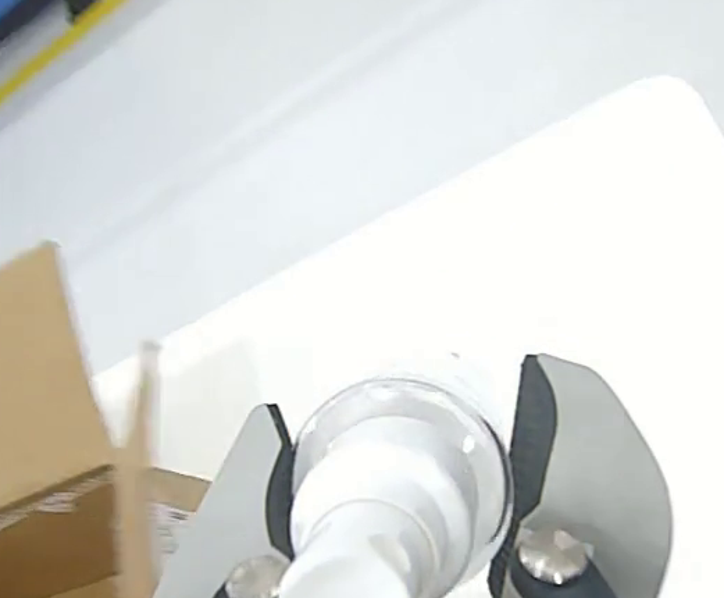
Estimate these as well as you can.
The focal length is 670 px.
Where along the depth axis is the point at (x=104, y=32), counting from the camera?
2.28m

Tell me the distance between the point at (x=341, y=2) and the point at (x=202, y=412).
1.45m

How far away from the viewer does the point at (x=202, y=412) sit?
0.54m

i need the depth for the point at (x=628, y=277)
0.40m

whats closer to the camera the point at (x=341, y=2) or the point at (x=620, y=125)
the point at (x=620, y=125)

What is the depth value of the point at (x=154, y=310)?
1.63m

How much distance lies between the point at (x=628, y=277) and the point at (x=225, y=248), point to point?
1.29m

Distance, the point at (x=104, y=32) to the point at (x=154, y=310)?
1.13m

